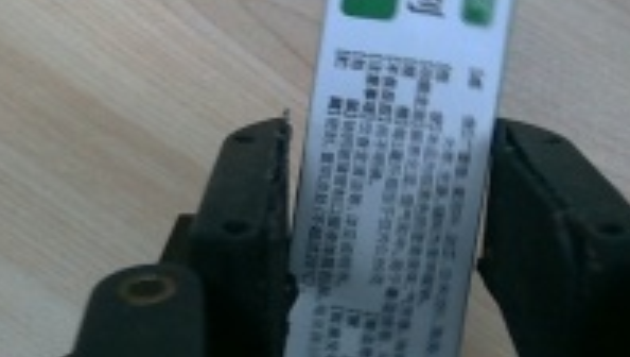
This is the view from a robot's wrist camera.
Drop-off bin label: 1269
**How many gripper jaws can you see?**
Two jaws

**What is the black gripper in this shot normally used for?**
It's used for grabbing and holding objects.

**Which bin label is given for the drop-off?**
The drop-off bin label is 1269.

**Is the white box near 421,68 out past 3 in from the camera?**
yep

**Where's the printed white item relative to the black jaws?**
Between the two jaws

